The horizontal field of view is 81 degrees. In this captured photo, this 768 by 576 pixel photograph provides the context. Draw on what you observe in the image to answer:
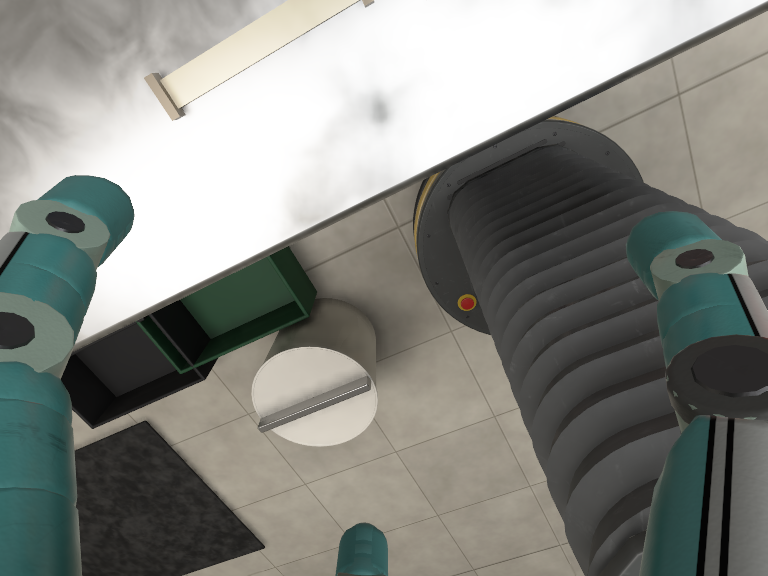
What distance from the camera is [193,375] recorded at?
1423mm

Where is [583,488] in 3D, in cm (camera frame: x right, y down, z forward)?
(14.3, 14.3, 32.2)

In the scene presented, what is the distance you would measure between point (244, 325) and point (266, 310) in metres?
0.087

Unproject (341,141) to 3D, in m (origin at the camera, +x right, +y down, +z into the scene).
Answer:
(-0.037, -0.127, 0.389)

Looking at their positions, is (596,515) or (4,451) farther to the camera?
(596,515)

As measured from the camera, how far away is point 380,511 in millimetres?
1862

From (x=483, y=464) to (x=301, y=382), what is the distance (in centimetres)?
91.3

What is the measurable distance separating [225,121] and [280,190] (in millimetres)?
72

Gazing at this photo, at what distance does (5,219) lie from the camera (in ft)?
1.392

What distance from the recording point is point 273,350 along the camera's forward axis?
1.224 meters

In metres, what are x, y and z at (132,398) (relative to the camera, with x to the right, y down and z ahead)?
(-0.843, 0.370, 1.507)

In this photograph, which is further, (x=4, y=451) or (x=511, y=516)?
(x=511, y=516)

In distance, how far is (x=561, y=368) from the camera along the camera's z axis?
0.418m

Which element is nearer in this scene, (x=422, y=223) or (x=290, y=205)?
(x=290, y=205)

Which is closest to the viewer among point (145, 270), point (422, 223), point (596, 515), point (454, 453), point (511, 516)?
point (596, 515)

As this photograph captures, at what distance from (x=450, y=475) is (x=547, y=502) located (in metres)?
0.428

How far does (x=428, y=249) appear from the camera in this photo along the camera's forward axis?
1084 millimetres

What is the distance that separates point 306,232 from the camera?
1.401 feet

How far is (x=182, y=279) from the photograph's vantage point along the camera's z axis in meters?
0.450

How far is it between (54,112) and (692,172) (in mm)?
1429

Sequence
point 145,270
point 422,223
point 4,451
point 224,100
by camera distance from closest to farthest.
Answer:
point 4,451 < point 224,100 < point 145,270 < point 422,223

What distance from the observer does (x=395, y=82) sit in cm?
36.8

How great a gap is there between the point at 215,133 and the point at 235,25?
86 millimetres
